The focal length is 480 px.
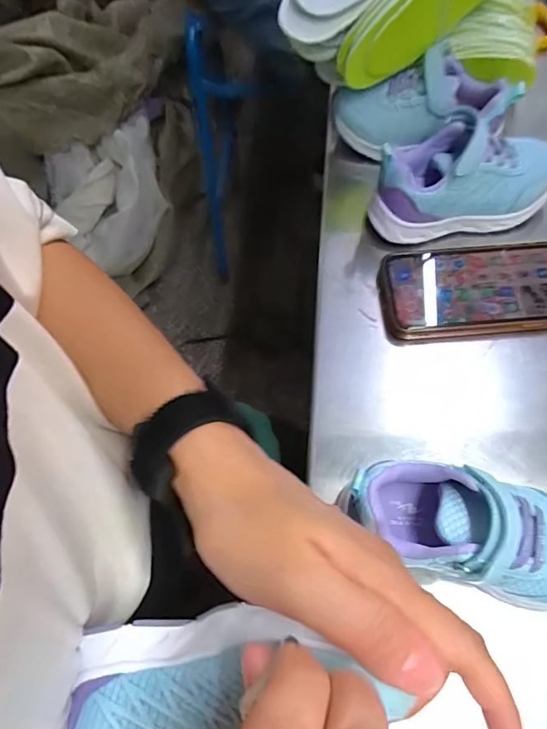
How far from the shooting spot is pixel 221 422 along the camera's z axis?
0.213 metres

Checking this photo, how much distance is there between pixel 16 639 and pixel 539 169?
0.464 meters

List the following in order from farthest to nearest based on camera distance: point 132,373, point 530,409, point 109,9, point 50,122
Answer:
point 109,9, point 50,122, point 530,409, point 132,373

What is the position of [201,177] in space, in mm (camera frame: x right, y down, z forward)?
(-195, -518, 1415)

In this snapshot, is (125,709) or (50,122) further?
(50,122)

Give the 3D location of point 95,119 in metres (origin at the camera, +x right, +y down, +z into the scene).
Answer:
(-0.398, -0.548, 1.164)

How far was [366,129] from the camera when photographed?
1.489 feet

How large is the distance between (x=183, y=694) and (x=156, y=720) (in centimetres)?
1.5

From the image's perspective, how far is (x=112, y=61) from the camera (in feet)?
4.038

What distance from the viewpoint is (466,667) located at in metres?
0.154

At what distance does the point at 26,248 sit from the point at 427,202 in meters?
0.290

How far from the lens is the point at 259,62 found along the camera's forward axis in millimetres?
813

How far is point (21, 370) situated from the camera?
0.199 m

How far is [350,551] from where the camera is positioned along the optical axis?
165mm

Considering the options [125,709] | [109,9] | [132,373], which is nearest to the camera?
[125,709]

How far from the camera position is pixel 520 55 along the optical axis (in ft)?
1.392

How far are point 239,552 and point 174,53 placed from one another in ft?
4.598

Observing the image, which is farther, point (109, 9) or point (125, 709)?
point (109, 9)

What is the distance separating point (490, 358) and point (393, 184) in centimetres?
15.7

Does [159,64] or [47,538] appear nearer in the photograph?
[47,538]

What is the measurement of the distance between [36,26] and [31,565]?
4.118 feet

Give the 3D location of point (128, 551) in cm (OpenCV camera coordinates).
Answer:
(-7.0, 9.4, 23.4)

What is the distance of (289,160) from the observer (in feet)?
4.671
